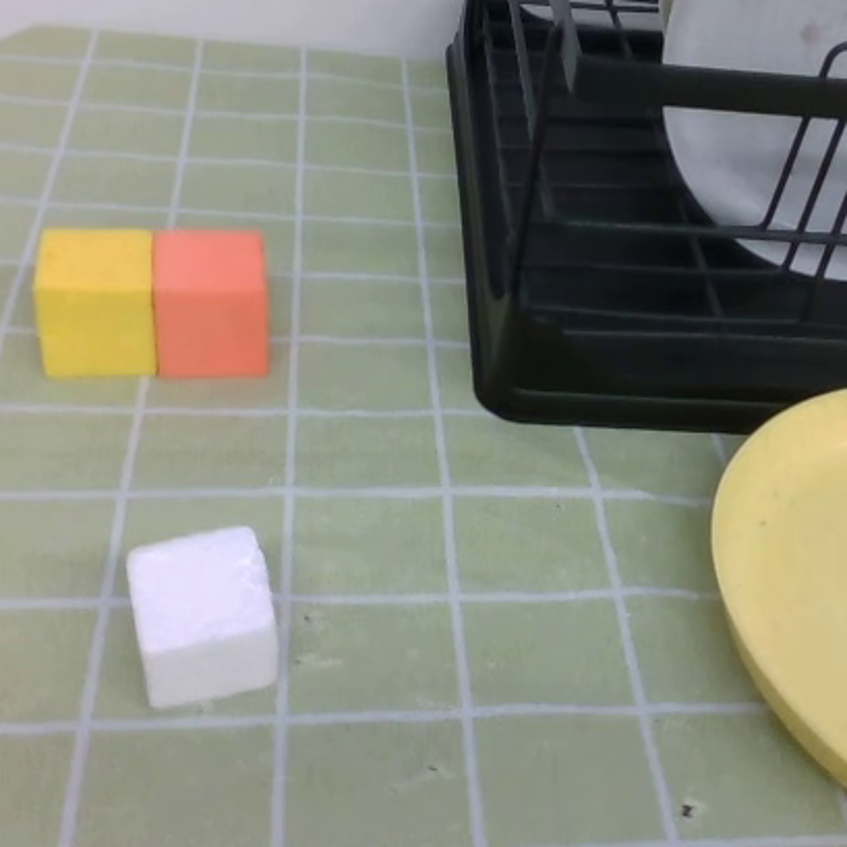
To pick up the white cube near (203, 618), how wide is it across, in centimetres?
4 cm
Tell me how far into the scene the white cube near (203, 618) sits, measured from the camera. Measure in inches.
13 in
